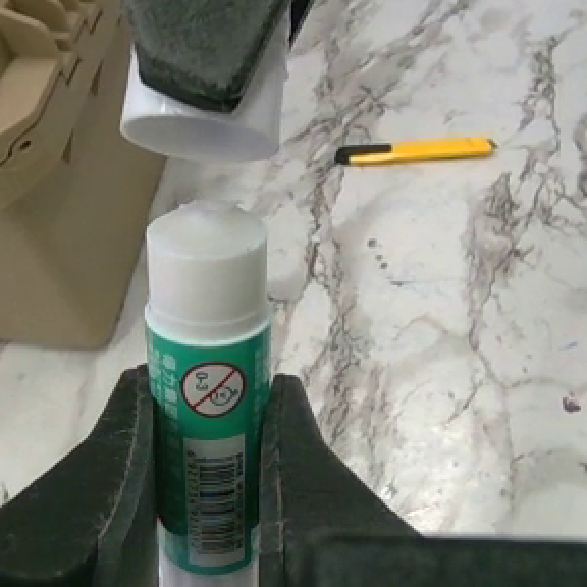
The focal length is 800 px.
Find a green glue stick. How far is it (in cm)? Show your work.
Location: (206, 251)
Edge pixels: (158, 413), (264, 410)
Size in the image = √((264 - 158)² + (413 - 410)²) = 106 px
True size ≈ 1.6 cm
Distance from the camera = focal length · true size / size in the image = 800 · 1.6 / 106 = 12.1 cm
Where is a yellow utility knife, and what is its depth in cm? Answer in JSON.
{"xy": [361, 155], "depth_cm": 54.7}
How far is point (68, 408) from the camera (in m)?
0.477
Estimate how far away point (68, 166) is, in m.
0.408
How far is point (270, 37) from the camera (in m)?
0.094
